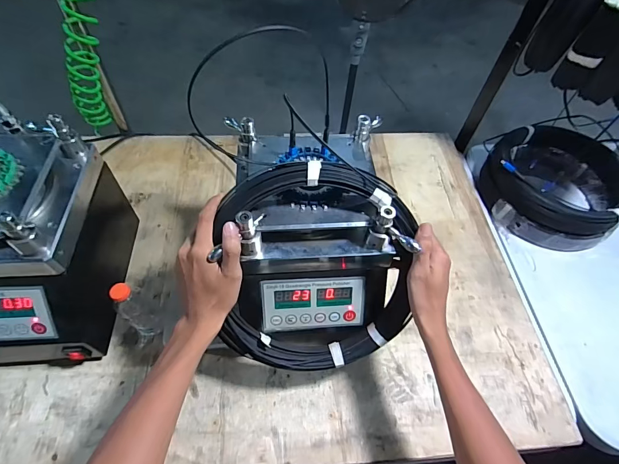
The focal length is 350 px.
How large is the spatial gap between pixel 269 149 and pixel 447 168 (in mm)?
558

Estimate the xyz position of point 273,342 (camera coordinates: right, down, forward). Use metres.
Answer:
(-0.052, 0.162, 0.507)

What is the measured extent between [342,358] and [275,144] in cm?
33.5

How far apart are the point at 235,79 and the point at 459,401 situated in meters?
2.526

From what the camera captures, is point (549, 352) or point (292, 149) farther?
point (549, 352)

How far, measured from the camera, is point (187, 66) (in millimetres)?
2339

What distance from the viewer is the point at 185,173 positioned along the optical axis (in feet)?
2.770

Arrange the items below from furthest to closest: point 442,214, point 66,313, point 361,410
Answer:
point 442,214 → point 361,410 → point 66,313

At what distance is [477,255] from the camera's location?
2.462 ft

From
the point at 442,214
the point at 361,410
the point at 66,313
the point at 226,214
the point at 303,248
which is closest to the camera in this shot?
the point at 226,214

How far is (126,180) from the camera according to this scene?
0.819m

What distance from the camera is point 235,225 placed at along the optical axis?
0.413m

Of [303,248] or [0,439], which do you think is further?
[0,439]

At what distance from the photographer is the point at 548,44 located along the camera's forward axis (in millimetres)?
584

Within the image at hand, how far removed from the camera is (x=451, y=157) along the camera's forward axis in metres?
0.917

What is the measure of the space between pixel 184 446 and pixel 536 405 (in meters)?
0.580

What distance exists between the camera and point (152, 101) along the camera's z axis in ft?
7.108

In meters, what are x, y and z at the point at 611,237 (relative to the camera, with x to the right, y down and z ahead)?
(0.701, 0.013, 0.799)

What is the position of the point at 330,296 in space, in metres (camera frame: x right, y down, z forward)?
(0.031, 0.096, 0.517)

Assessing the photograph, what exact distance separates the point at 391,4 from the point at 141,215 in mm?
1162

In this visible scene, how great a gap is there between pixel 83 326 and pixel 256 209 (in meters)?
0.350

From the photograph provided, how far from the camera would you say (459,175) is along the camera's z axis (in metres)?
0.879

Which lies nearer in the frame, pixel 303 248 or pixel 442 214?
pixel 303 248
